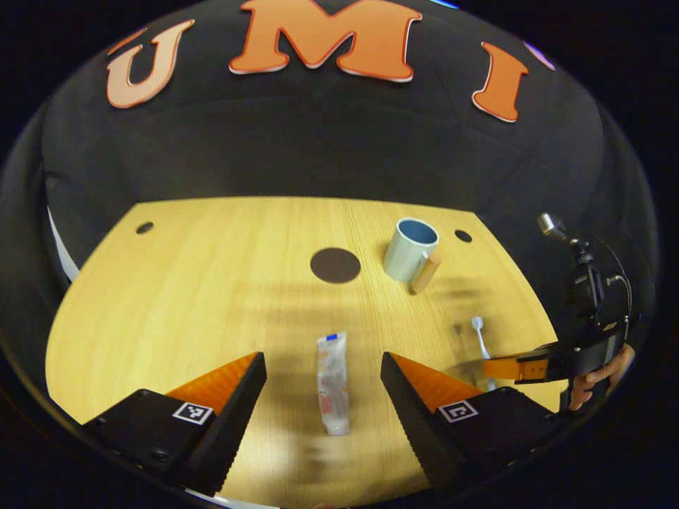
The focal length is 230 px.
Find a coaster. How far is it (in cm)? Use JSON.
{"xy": [335, 265], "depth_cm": 38.3}
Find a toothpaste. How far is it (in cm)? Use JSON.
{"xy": [333, 382], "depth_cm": 22.5}
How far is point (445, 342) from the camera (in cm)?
27.9
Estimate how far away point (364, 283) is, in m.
0.359
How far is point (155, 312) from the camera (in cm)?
27.7
